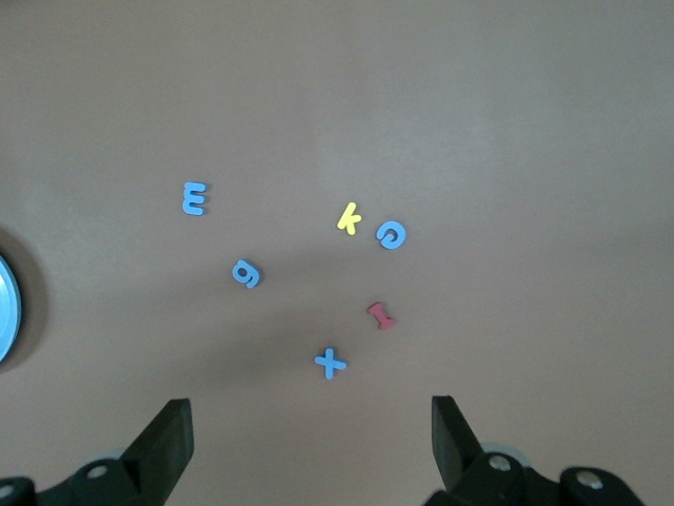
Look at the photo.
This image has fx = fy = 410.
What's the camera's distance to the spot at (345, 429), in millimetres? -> Looks like 502 millimetres.
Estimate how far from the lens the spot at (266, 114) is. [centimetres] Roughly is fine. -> It's 46 centimetres away.
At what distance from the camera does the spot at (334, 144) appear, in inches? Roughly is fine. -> That's 18 inches.
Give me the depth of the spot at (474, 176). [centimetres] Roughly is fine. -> It's about 47 centimetres away.
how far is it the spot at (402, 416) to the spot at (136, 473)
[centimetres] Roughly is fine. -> Close to 43 centimetres.
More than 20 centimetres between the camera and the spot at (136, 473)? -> No.
